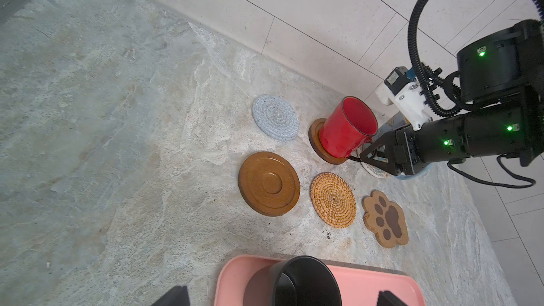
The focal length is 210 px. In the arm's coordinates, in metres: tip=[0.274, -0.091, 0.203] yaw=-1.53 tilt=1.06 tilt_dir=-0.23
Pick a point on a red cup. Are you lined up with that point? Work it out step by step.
Red cup: at (351, 127)
Going straight down, the gripper lands at: (209, 305)
Error right in the image ≈ 0.188 m
Error up in the image ≈ 0.258 m
Image right, in the arm's axes = (cos(yaw), sin(yaw)) = (cos(-1.53), sin(-1.53)) = (0.041, -0.999)
Image up, in the arm's axes = (-sin(yaw), cos(yaw)) = (0.999, 0.041)
Move = error right × image right + error up × image up = 0.188 × (0.041, -0.999) + 0.258 × (0.999, 0.041) = (0.265, -0.177) m
New position = tip + move = (0.274, -0.091) + (0.265, -0.177) = (0.539, -0.268) m
Length of the move = √(0.265² + (-0.177)²) = 0.319 m
Lined up (within 0.02 m)? 0.319 ≥ 0.02, so no
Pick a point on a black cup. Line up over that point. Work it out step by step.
Black cup: at (291, 293)
Going straight down, the gripper lands at: (209, 305)
Error right in the image ≈ 0.107 m
Error up in the image ≈ 0.012 m
Image right, in the arm's axes = (cos(yaw), sin(yaw)) = (cos(-1.53), sin(-1.53)) = (0.041, -0.999)
Image up, in the arm's axes = (-sin(yaw), cos(yaw)) = (0.999, 0.041)
Move = error right × image right + error up × image up = 0.107 × (0.041, -0.999) + 0.012 × (0.999, 0.041) = (0.016, -0.106) m
New position = tip + move = (0.274, -0.091) + (0.016, -0.106) = (0.290, -0.197) m
Length of the move = √(0.016² + (-0.106)²) = 0.107 m
Lined up before moving (within 0.02 m)? 0.107 ≥ 0.02, so no
